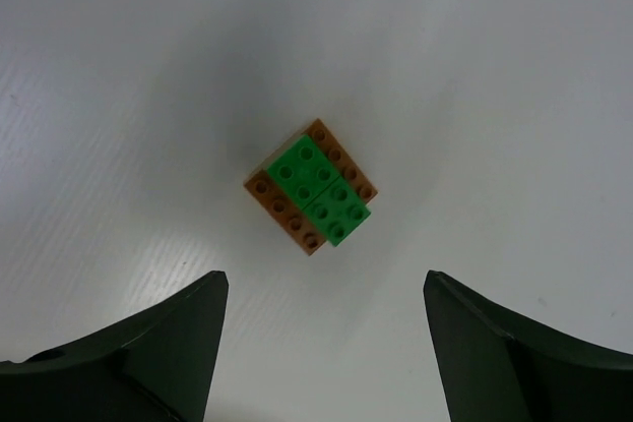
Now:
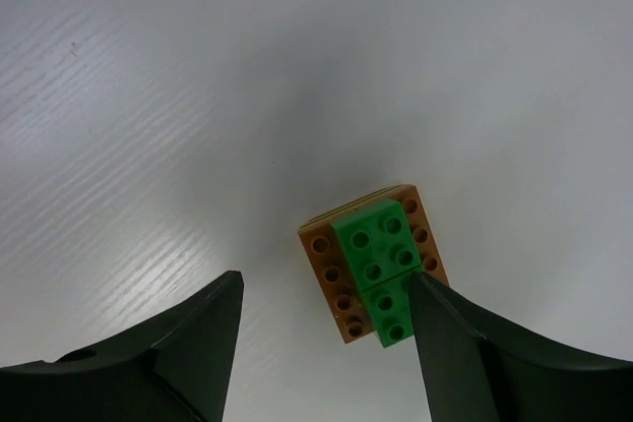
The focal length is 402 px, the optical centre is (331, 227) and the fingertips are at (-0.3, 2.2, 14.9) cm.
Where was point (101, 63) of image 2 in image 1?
[40, 104]
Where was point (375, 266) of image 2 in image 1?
[303, 187]
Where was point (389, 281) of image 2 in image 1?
[320, 195]
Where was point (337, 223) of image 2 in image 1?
[267, 166]
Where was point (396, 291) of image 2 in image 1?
[328, 202]
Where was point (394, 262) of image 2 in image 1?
[317, 180]
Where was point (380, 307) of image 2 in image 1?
[320, 217]
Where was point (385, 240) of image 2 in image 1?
[304, 166]
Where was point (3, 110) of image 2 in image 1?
out of view
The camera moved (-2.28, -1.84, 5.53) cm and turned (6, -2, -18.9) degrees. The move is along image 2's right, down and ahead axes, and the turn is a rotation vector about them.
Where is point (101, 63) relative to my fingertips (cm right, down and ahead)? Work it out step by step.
Match in image 1: (40, 104)
Lens distortion: small
With the camera's turn undone = (40, 104) rotated by (-6, 2, 18.9) degrees = (116, 71)
Parallax in x = 116 - 101 = 15 px
Pixels from centre = 116 - 331 = -215 px
Depth = (focal length × move right - pixels from centre × move ahead) / parallax = (402 × (-2.28) - (-215) × 5.53) / 15 = (-916.56 - (-1188.95)) / 15 = 272.39 / 15 = 18.2 cm
Right of the camera ≈ -10.6 cm
Down from the camera ≈ -7.6 cm
Offset = (right, down, depth) - fingertips = (-10.6, -7.6, 18.2) - (-0.3, 2.2, 14.9) = (-10.3, -9.8, 3.3) cm
Between the fingers? no
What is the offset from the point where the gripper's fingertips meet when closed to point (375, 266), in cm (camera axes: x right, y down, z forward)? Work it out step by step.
Match in image 1: (303, 187)
Lens distortion: small
With the camera's turn undone = (303, 187) rotated by (-6, 2, 18.9) degrees = (324, 224)
Parallax in x = 324 - 375 = -51 px
Pixels from centre = 324 - 331 = -7 px
Depth = (focal length × move right - pixels from centre × move ahead) / parallax = (402 × (-2.28) - (-7) × 5.53) / (-51) = (-916.56 - (-38.71)) / (-51) = -877.85 / (-51) = 17.2 cm
Right of the camera = (x - centre x) × depth / focal length = (375 - 331) × 17.2 / 402 = 1.9 cm
Down from the camera = (y - centre y) × depth / focal length = (266 - 227) × 17.2 / 402 = 1.7 cm
Offset = (right, down, depth) - fingertips = (1.9, 1.7, 17.2) - (-0.3, 2.2, 14.9) = (2.2, -0.5, 2.3) cm
Between the fingers? no
